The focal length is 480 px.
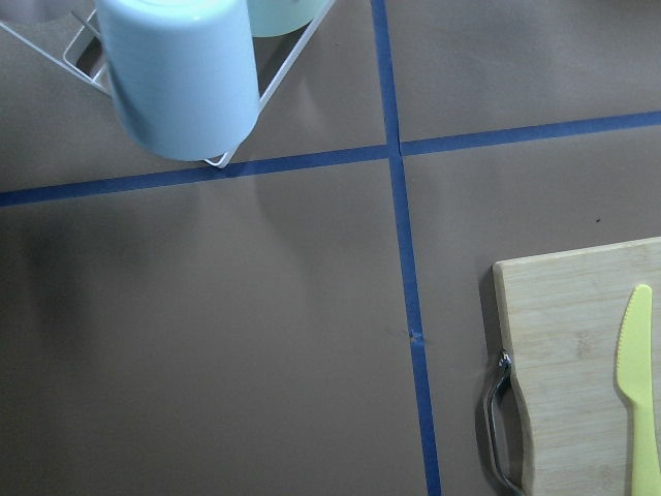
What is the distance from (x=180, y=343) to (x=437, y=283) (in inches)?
7.47

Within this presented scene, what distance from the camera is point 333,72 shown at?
34.2cm

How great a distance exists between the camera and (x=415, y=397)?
346 mm

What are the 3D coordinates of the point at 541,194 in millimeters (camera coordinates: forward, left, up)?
(342, -150, 40)

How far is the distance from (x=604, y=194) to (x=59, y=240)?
39.2 centimetres

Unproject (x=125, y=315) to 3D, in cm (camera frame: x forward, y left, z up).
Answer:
(34.6, 14.8, -4.7)

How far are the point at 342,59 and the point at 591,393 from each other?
0.291 m

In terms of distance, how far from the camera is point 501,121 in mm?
342

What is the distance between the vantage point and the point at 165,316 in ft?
1.136

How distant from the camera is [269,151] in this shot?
344 mm

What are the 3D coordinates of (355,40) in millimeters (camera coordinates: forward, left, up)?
(341, -18, 149)

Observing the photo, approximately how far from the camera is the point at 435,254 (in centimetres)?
34.4

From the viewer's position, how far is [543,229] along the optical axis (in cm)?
34.2

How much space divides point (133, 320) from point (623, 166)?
36.7cm

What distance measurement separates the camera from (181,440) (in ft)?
1.141

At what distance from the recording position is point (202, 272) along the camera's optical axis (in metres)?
0.345

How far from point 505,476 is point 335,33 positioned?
0.340 m

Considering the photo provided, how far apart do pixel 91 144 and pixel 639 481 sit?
1.489ft
